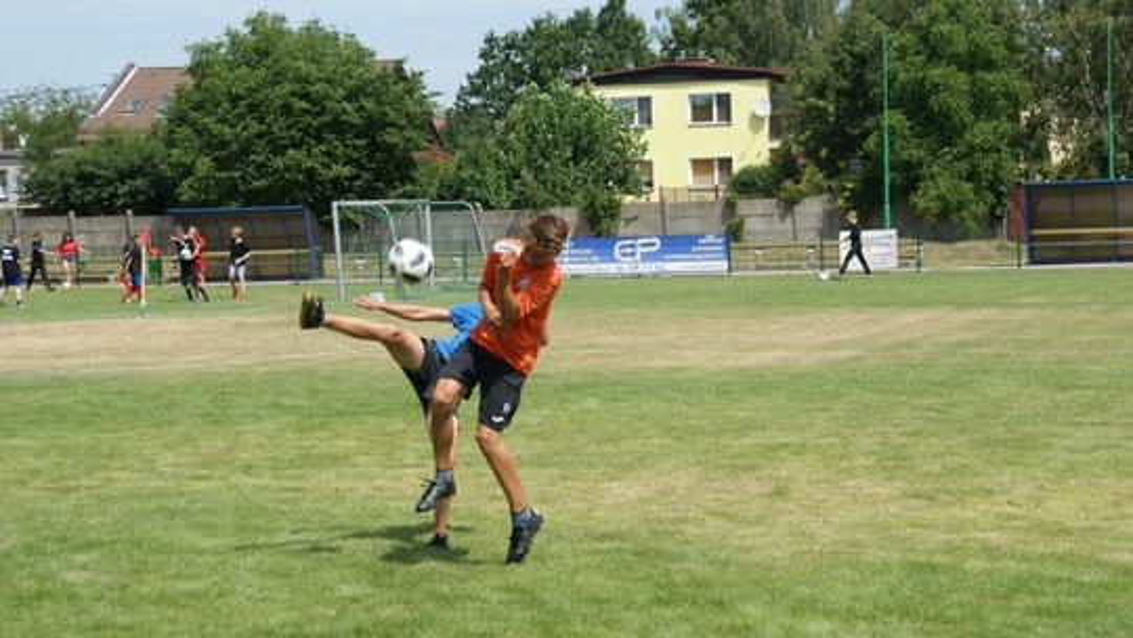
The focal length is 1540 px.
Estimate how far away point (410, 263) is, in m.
9.06
